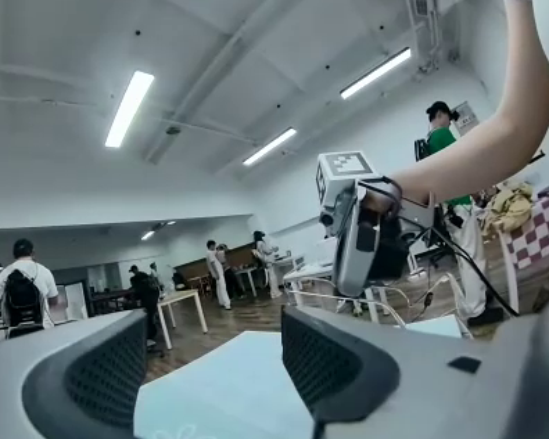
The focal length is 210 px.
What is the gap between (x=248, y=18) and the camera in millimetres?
1826

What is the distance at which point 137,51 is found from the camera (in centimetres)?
166.7

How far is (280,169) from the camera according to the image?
530.2cm

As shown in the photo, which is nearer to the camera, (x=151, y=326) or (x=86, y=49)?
(x=86, y=49)

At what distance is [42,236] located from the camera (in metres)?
2.696

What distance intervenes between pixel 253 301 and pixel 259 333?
12.742ft

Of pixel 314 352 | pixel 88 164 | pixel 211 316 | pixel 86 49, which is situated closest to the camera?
pixel 314 352

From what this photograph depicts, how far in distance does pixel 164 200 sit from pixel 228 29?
9.981 feet

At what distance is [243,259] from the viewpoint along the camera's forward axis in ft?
16.322

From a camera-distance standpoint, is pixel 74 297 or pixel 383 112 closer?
pixel 74 297

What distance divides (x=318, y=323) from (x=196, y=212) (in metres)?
4.363

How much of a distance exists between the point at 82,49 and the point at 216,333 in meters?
4.189

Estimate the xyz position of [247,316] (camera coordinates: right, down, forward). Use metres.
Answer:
(-0.409, 1.692, 3.477)

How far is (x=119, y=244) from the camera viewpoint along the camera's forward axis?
4.028 meters

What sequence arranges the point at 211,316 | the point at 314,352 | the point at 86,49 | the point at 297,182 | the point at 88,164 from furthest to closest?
1. the point at 297,182
2. the point at 211,316
3. the point at 88,164
4. the point at 86,49
5. the point at 314,352

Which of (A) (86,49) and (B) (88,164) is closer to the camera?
(A) (86,49)

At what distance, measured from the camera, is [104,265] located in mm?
3708

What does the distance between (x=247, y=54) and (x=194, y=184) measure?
2.804 meters

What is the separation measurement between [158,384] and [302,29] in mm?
3572

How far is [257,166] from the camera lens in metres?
5.396

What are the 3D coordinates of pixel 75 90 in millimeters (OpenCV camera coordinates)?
(-2415, -1691, 1590)

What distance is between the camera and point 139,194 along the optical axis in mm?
3215

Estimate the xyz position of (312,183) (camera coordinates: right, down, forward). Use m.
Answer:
(0.894, -0.826, 4.948)
